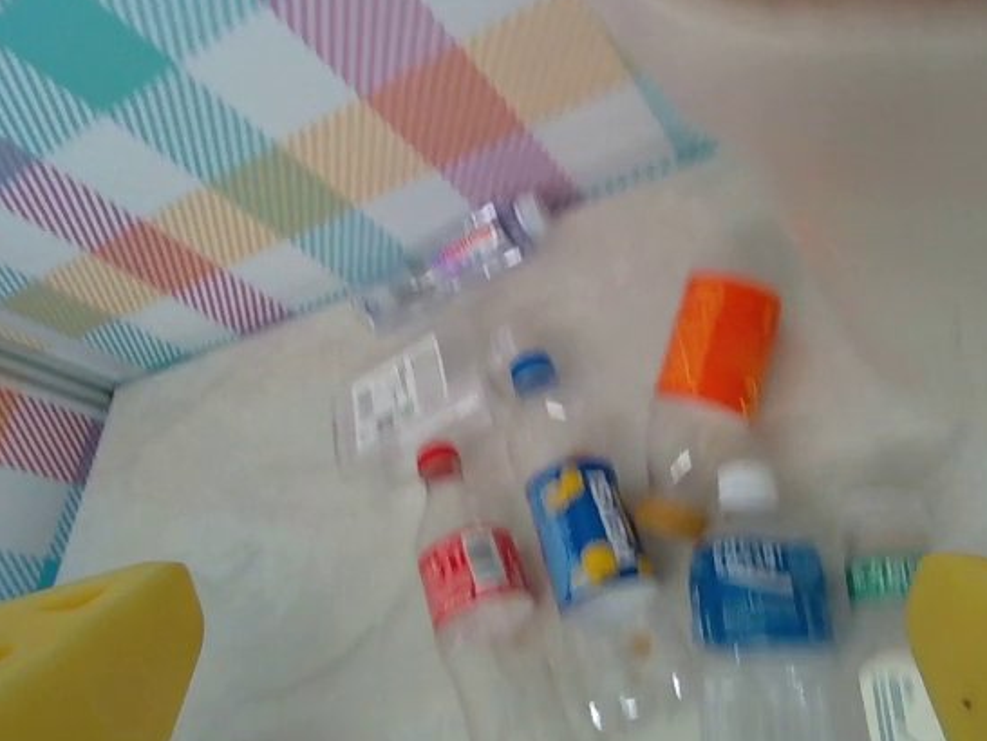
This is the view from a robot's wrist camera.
<question>Work out how far the gripper fingertips are from the white label near <405, 387>.</question>
<answer>44.2 centimeters</answer>
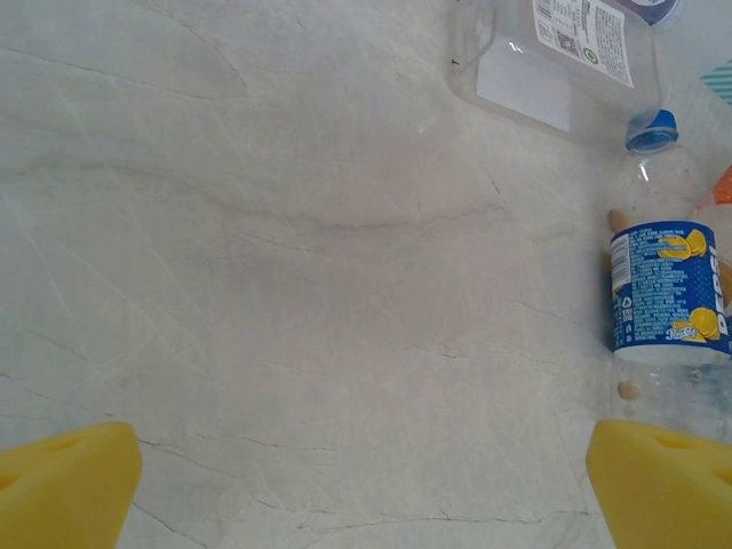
<question>Work out how far the gripper fingertips are from the white label near <586, 29>.</question>
<answer>30.3 centimeters</answer>
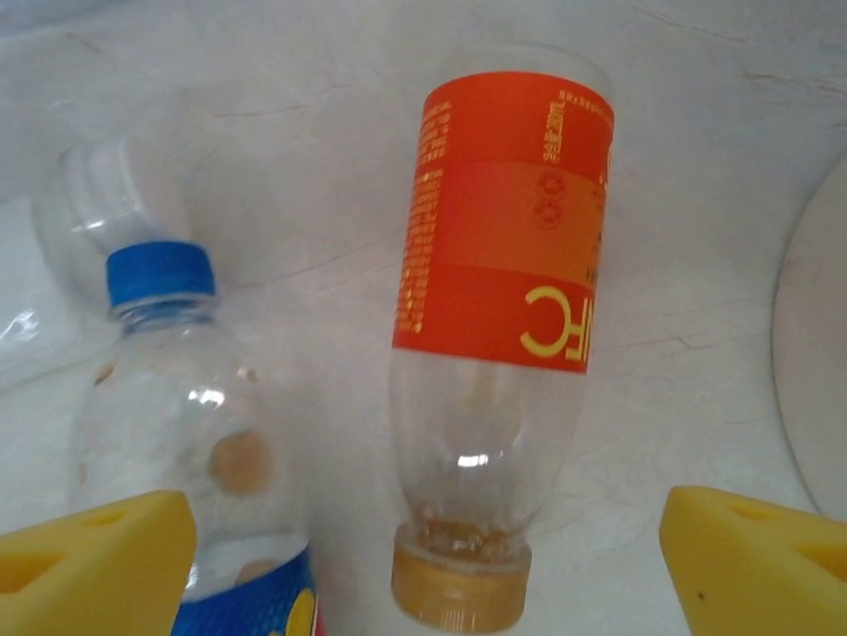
<question>Work out how far the gripper fingertips are from the blue label near <278, 603>.</question>
<answer>6.2 centimeters</answer>
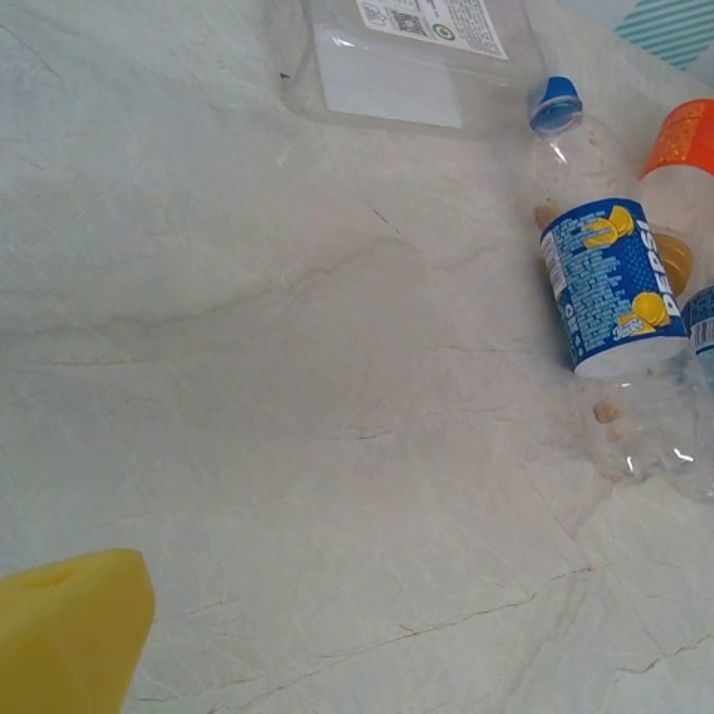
<question>Work out how far the gripper fingertips are from the blue label near <616, 301>.</question>
<answer>21.5 centimeters</answer>
